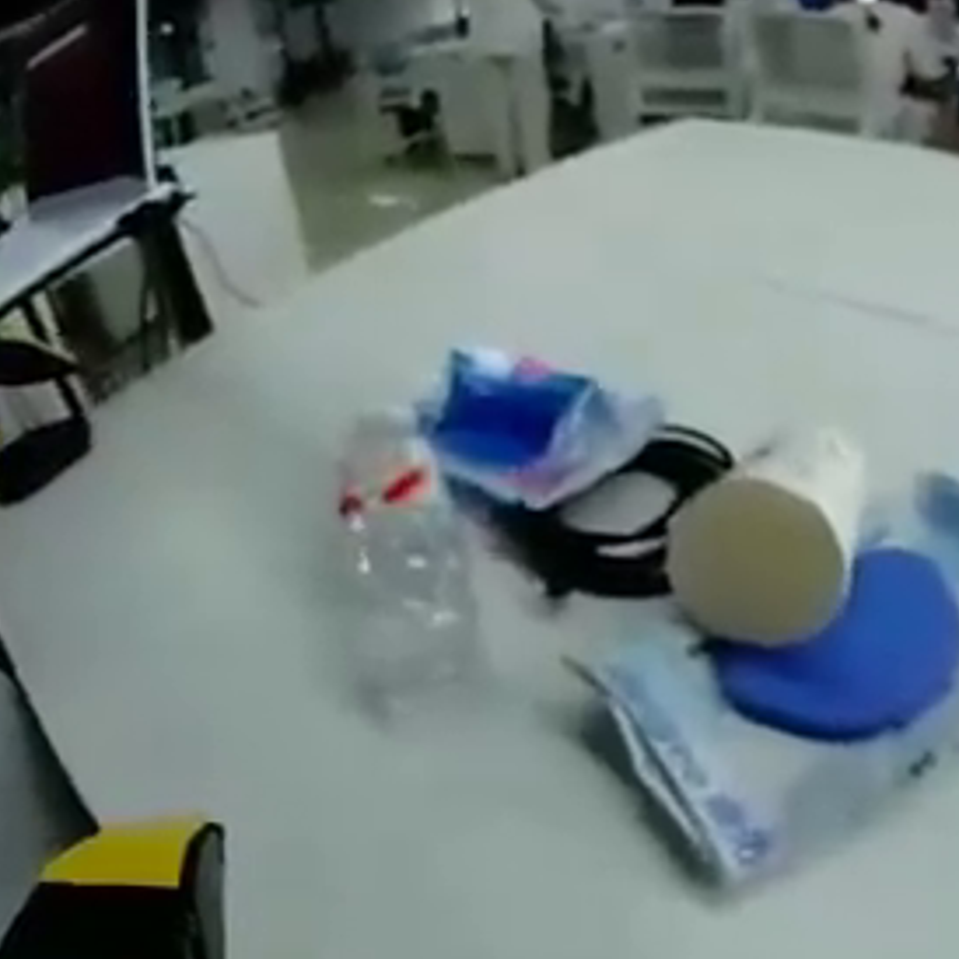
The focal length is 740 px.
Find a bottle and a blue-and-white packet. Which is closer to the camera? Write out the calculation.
Bottle: pixel (407, 537), depth ≈ 29.2 cm
Blue-and-white packet: pixel (747, 796), depth ≈ 23.7 cm
Comparison: 23.7 < 29.2
Closer to the camera: blue-and-white packet
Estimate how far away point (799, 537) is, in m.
0.248
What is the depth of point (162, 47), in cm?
401.0
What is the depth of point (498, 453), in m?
0.388
